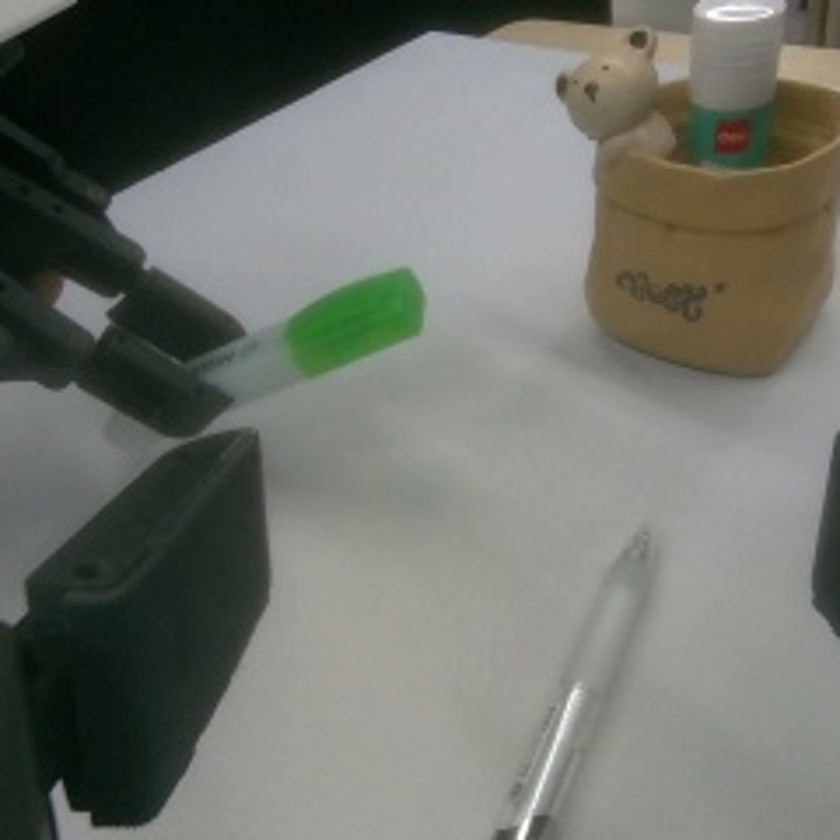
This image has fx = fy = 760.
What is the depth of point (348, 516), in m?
0.250
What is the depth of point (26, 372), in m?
0.204
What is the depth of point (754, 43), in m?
0.214
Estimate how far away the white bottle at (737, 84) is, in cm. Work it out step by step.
Physical size ≈ 2.3 cm
Edge pixels: (691, 84), (771, 84)
Apparent size = 771 − 691 = 80 px
Depth = focal length × physical size / apparent size = 760 × 2.3 / 80 = 21.8 cm
